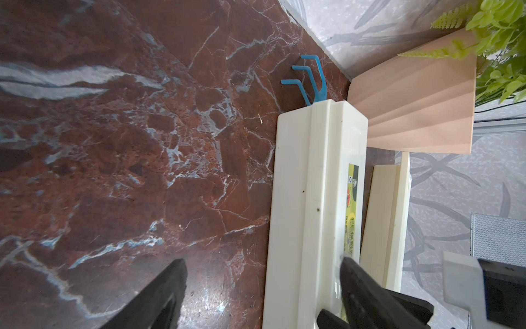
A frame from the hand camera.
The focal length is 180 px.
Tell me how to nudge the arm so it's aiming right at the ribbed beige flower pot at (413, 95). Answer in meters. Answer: 0.246 m right, then 0.046 m up
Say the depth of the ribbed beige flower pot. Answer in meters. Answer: 0.298 m
